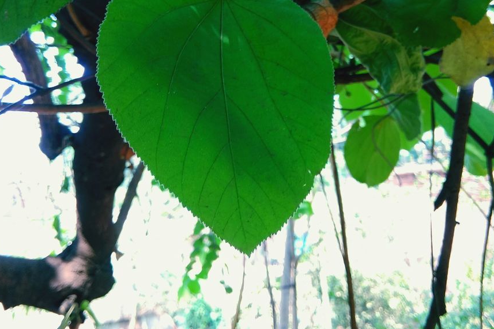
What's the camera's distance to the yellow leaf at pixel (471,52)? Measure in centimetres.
Approximately 66.1 centimeters.
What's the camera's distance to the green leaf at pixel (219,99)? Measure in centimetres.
Approximately 47.0 centimeters.
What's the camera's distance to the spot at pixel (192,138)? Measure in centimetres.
Approximately 46.0 centimeters.
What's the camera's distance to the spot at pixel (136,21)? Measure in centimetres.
Approximately 45.6 centimeters.
